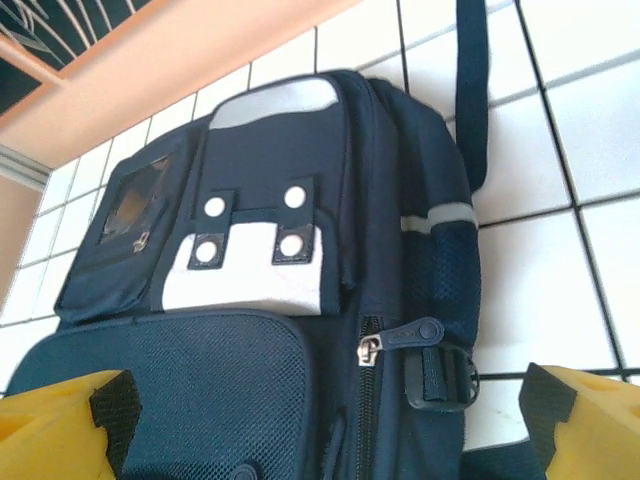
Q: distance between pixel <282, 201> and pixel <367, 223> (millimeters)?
Roughly 58 millimeters in a straight line.

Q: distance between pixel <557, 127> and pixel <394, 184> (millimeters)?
Roughly 131 millimeters in a straight line.

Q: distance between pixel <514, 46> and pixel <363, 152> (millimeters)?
Roughly 170 millimeters in a straight line.

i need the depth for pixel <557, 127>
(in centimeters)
It's about 27.4 centimeters away.

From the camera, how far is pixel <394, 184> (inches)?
9.7 inches.

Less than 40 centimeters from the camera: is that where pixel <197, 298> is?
yes

